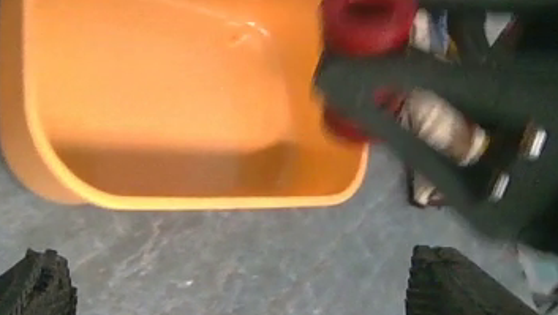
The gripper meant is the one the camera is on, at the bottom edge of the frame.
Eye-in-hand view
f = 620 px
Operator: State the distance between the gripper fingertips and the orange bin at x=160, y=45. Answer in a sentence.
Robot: The straight-line distance between the gripper tips and the orange bin at x=160, y=45 is 13.0 inches.
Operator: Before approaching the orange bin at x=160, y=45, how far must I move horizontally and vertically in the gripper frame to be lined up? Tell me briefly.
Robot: Move the gripper 2.4 inches left and 3.1 inches down.
